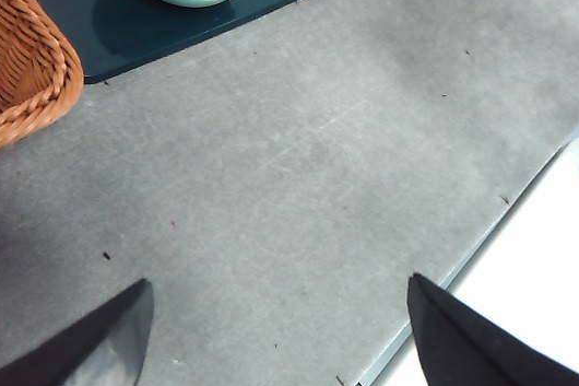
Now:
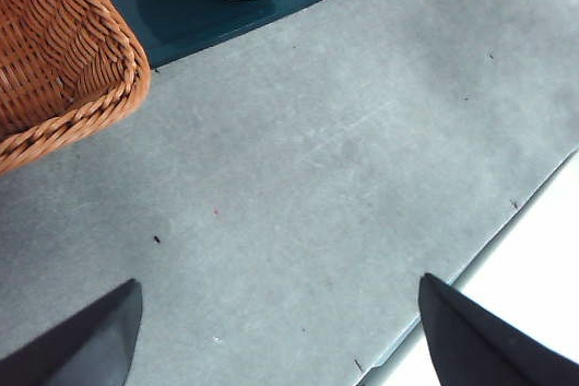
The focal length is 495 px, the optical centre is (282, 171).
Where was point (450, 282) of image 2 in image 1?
[442, 284]
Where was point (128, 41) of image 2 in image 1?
[58, 43]
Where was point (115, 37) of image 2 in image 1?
[44, 41]
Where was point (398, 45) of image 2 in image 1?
[366, 46]
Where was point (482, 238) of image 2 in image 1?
[472, 237]
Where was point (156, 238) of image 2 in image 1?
[106, 255]
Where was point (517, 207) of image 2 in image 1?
[508, 202]
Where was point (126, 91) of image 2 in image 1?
[54, 93]
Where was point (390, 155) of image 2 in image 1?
[364, 156]
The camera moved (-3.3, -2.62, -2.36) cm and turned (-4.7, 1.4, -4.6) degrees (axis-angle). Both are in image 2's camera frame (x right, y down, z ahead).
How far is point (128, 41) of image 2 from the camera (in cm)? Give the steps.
In image 1: (58, 43)
Lens distortion: small
Corrected for the turn = (58, 43) rotated by (4.7, -1.4, 4.6) degrees = (50, -22)
Disparity in x = 50 - 128 = -78 px
Pixels from centre = 50 - 282 = -232 px
Depth = (focal length × move right - pixels from centre × move ahead) / disparity = (495 × (-3.3) - (-232) × (-2.36)) / (-78) = (-1633.5 - 547.52) / (-78) = -2181.02 / (-78) = 28.0 cm
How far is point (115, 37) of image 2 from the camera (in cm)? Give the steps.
In image 1: (44, 41)
Lens distortion: small
Corrected for the turn = (44, 41) rotated by (4.7, -1.4, 4.6) degrees = (36, -25)
Disparity in x = 36 - 115 = -79 px
Pixels from centre = 36 - 282 = -246 px
Depth = (focal length × move right - pixels from centre × move ahead) / disparity = (495 × (-3.3) - (-246) × (-2.36)) / (-79) = (-1633.5 - 580.56) / (-79) = -2214.06 / (-79) = 28.0 cm
